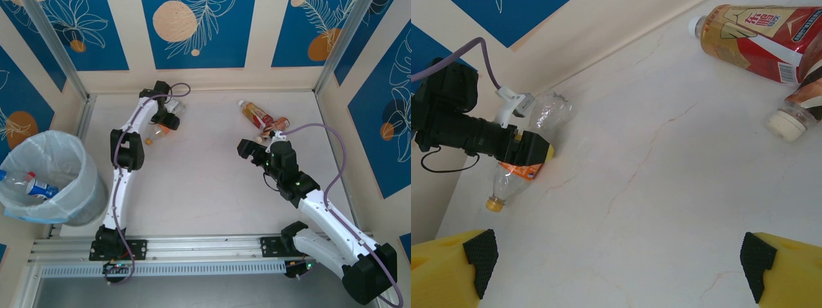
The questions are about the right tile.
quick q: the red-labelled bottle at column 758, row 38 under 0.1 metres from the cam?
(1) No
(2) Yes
1

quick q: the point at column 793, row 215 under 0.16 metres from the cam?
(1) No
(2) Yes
1

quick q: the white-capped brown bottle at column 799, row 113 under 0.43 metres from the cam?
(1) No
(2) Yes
2

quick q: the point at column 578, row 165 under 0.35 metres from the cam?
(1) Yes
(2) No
2

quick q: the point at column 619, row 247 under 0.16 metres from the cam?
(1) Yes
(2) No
2

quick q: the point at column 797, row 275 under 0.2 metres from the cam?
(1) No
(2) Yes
2

